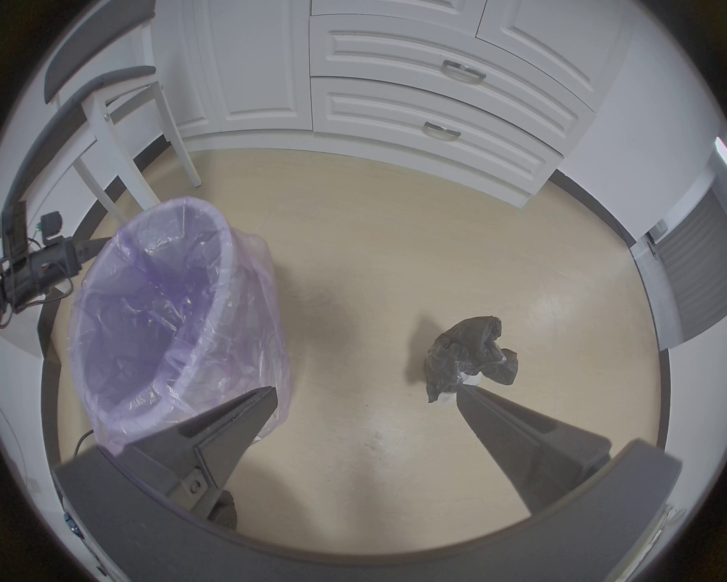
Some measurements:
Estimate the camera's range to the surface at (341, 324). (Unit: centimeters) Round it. roughly 36 cm
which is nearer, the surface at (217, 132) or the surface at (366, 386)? the surface at (366, 386)
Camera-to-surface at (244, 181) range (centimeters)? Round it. roughly 52 cm
